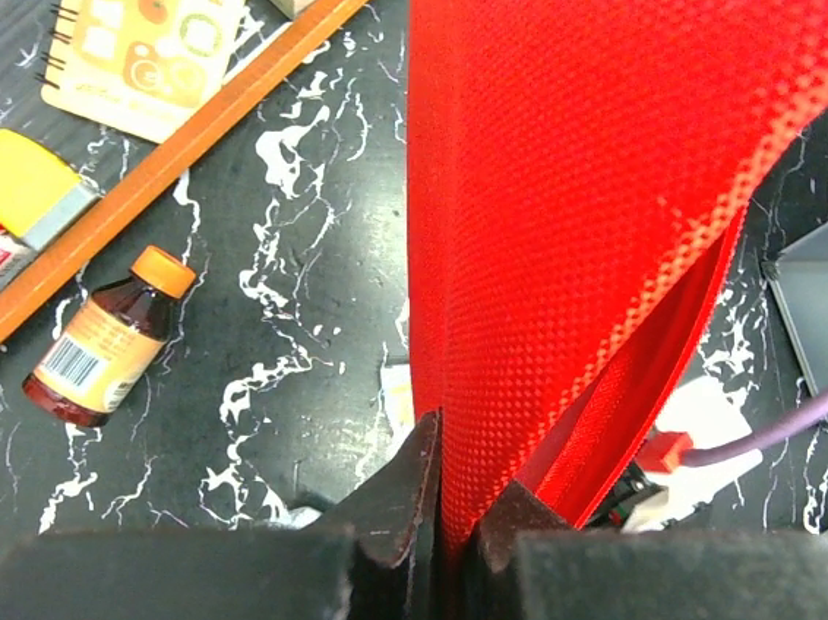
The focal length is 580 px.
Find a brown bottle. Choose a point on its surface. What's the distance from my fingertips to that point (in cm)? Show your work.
Where the fingertips would meet: at (450, 426), depth ≈ 14.9 cm
Brown bottle: at (110, 335), depth ≈ 29.2 cm
Forward = object depth − fingertip depth = 29.2 − 14.9 = 14.3 cm
Right of the fingertips ≈ -17.6 cm
Down from the fingertips ≈ -2.8 cm
Straight-line distance = √(forward² + right² + down²) = √(14.3² + (-17.6)² + (-2.8)²) = 22.8 cm
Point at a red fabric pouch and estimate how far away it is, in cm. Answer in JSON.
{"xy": [585, 218], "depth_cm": 6.2}
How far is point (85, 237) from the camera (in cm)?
29.7
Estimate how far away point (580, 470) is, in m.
0.143
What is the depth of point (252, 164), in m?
0.336
